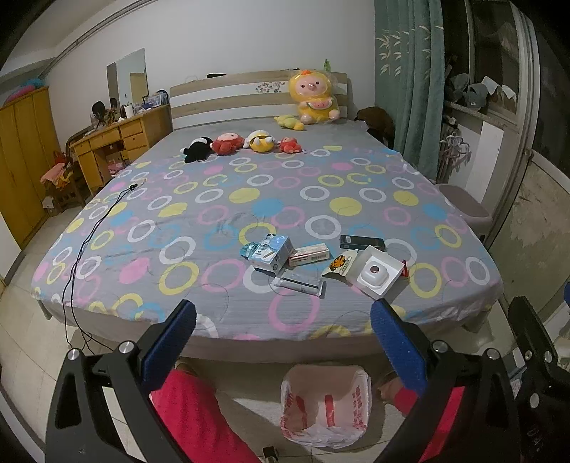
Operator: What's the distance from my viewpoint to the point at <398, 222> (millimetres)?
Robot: 626 mm
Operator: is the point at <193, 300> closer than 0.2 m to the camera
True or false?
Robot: false
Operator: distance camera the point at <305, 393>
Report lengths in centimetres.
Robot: 62.1 cm
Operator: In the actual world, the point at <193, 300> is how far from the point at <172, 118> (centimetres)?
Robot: 222.8 cm
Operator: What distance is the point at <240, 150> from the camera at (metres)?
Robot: 1.184 m
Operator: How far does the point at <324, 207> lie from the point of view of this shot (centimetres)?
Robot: 69.7 cm
